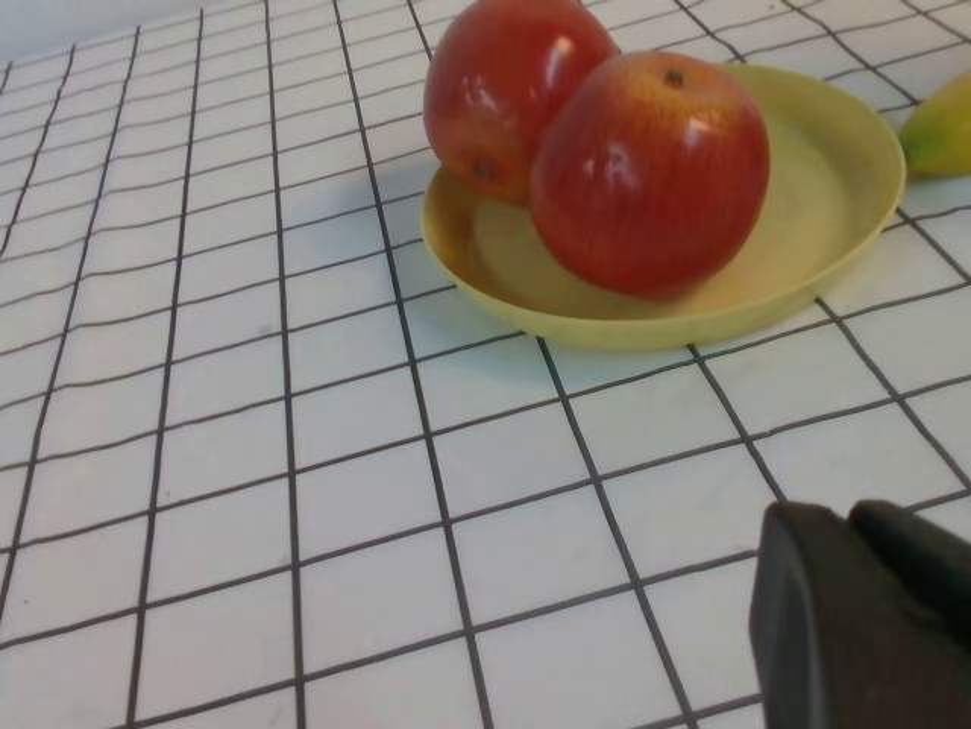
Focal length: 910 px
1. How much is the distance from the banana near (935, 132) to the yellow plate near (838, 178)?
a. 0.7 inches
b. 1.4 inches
b
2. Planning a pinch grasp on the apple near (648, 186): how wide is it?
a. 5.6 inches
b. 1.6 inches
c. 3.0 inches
c
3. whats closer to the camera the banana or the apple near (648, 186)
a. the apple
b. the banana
a
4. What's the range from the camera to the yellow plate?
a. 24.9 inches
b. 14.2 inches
b
